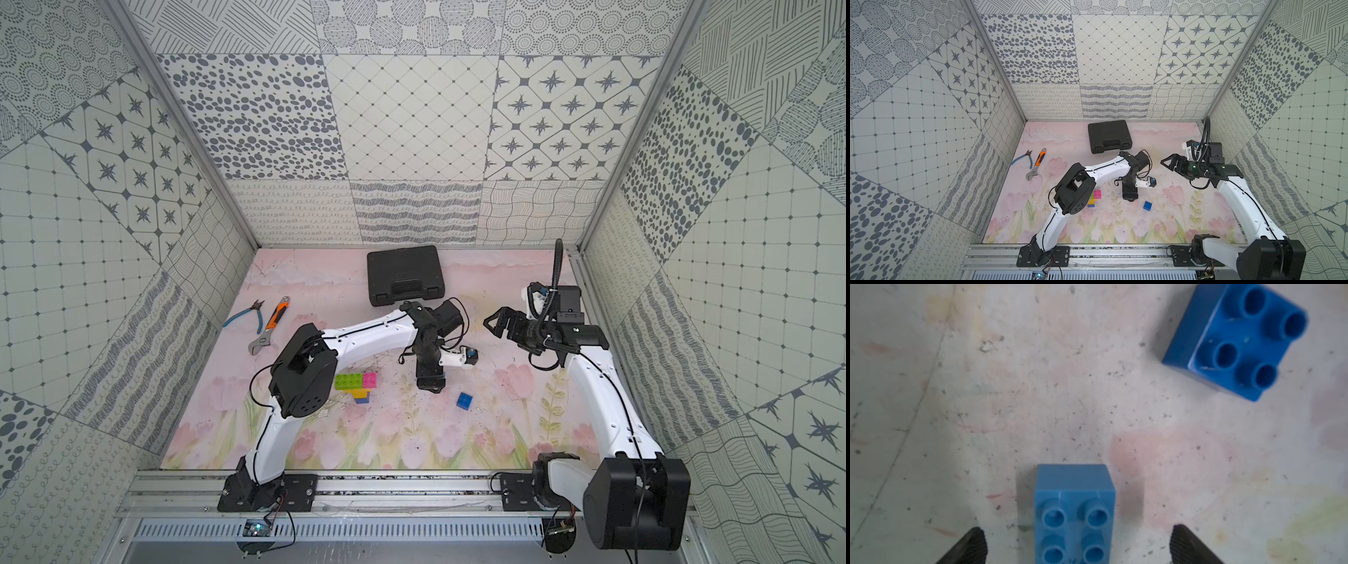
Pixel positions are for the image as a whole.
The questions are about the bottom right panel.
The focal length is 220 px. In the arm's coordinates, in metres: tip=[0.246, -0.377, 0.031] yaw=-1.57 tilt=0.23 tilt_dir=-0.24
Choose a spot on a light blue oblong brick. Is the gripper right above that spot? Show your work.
Light blue oblong brick: at (1074, 546)
Going straight down, the gripper lands at: (1078, 539)
Gap right in the image ≈ -0.002 m
Gap up in the image ≈ 0.001 m
Image right, in the arm's axes = (cos(yaw), sin(yaw)) = (cos(-1.57), sin(-1.57)) = (0.001, -1.000)
Image up, in the arm's axes = (-sin(yaw), cos(yaw)) = (1.000, 0.001)
Move = gap right × image right + gap up × image up = -0.002 × (0.001, -1.000) + 0.001 × (1.000, 0.001) = (0.001, 0.002) m
Goal = tip + move = (0.246, -0.377) + (0.001, 0.002) = (0.247, -0.375) m
Distance to move = √(0.001² + 0.002²) = 0.002 m
Lined up (within 0.02 m)? 0.002 < 0.02, so yes
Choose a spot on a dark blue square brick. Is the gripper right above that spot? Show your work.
Dark blue square brick: at (1237, 335)
Going straight down, the gripper lands at: (1078, 539)
Gap right in the image ≈ 0.054 m
Gap up in the image ≈ 0.077 m
Image right, in the arm's axes = (cos(yaw), sin(yaw)) = (cos(-1.57), sin(-1.57)) = (0.001, -1.000)
Image up, in the arm's axes = (-sin(yaw), cos(yaw)) = (1.000, 0.001)
Move = gap right × image right + gap up × image up = 0.054 × (0.001, -1.000) + 0.077 × (1.000, 0.001) = (0.077, -0.054) m
Goal = tip + move = (0.246, -0.377) + (0.077, -0.054) = (0.323, -0.431) m
Distance to move = √(0.077² + (-0.054)²) = 0.094 m
Lined up (within 0.02 m)? 0.094 ≥ 0.02, so no
